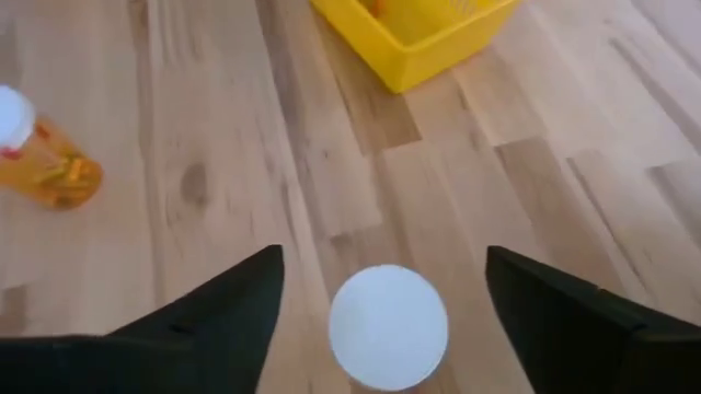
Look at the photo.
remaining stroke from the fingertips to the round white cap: 1 cm
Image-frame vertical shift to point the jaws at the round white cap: down
